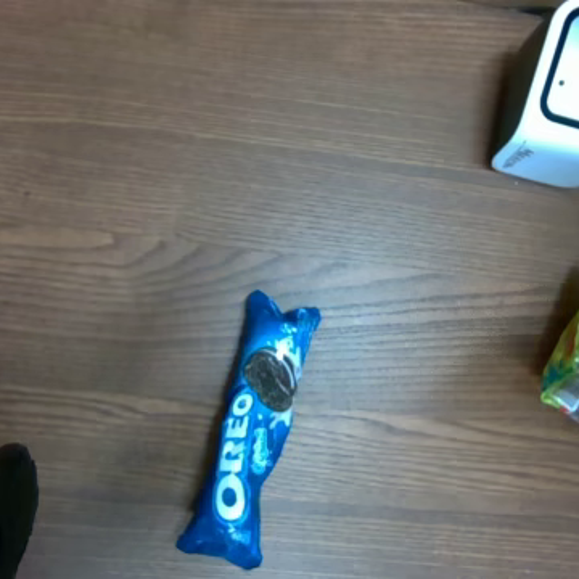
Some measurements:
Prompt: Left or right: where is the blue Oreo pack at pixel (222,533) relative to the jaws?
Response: Left.

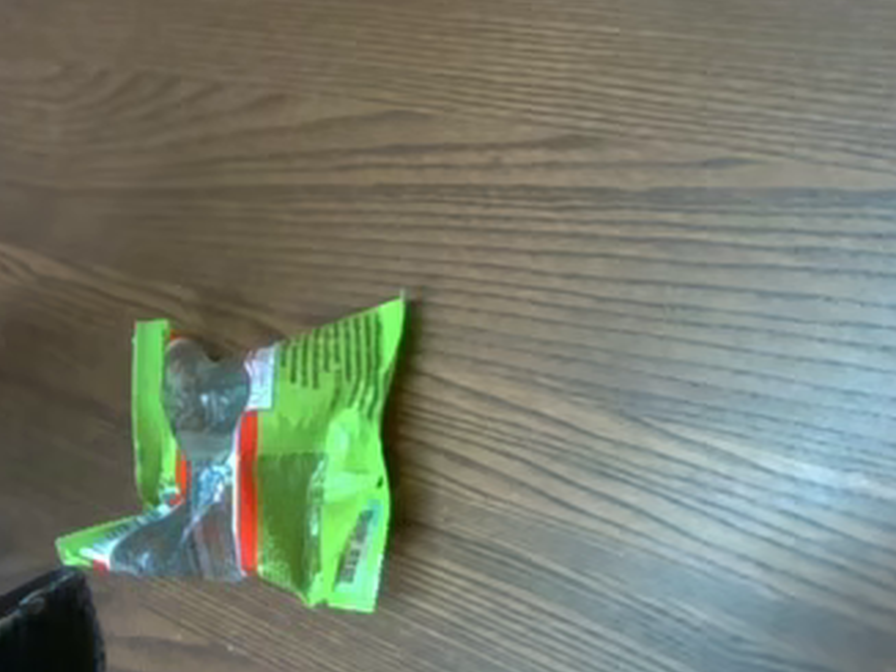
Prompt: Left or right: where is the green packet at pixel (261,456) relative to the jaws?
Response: Left.

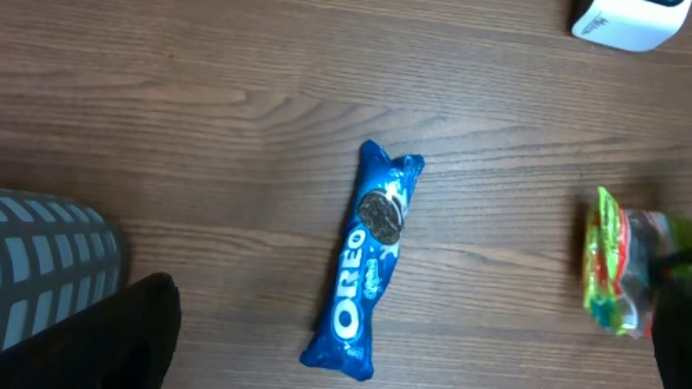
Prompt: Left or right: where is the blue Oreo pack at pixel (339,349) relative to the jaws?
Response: Left.

